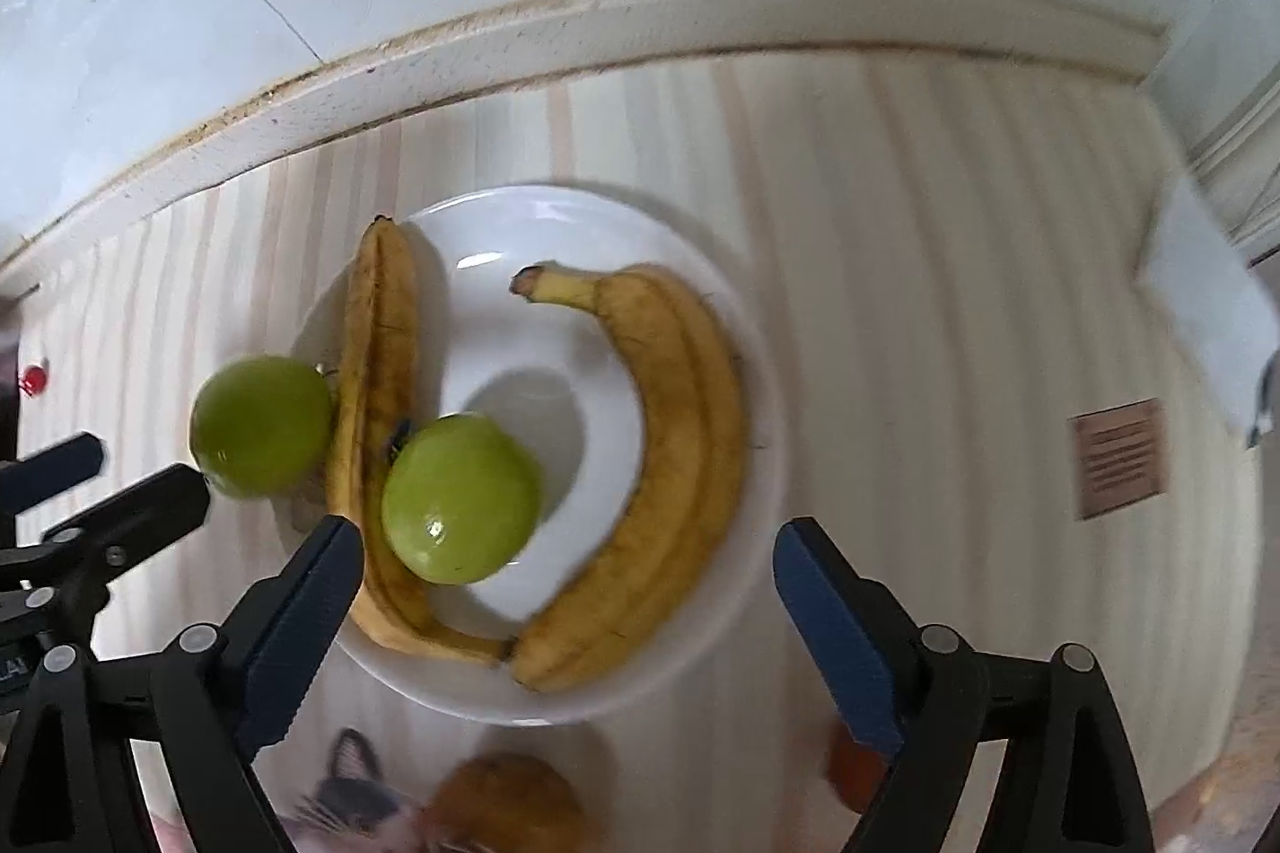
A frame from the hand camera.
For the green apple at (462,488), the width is 5.2cm.
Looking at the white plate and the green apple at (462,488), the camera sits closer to the green apple.
